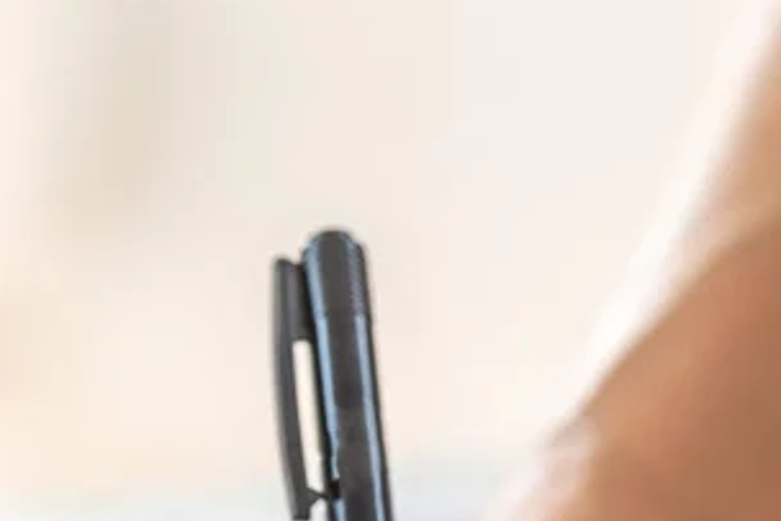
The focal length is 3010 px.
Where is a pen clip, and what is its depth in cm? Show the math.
Pixel: (286, 383)
Edges: (286, 260), (296, 519)
Apparent size = √((296 - 286)² + (519 - 260)²) = 259 px
Real size ≈ 3.7 cm
Depth = focal length × real size / apparent size = 3010 × 3.7 / 259 = 43.0 cm
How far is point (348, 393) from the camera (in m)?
0.422
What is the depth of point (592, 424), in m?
0.514
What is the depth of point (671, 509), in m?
0.504
